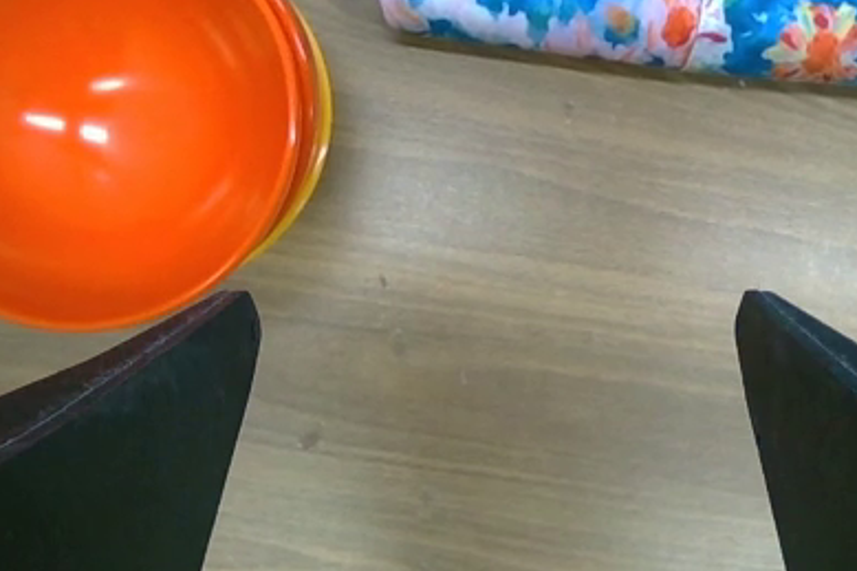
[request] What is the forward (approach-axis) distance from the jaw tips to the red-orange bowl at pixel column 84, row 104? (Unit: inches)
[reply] 3.8 in
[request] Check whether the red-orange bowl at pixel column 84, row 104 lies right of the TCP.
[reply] no
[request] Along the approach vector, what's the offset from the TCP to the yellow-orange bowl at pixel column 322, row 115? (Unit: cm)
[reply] 10.9 cm
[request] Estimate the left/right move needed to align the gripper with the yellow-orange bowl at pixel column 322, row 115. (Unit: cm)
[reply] left by 5.7 cm
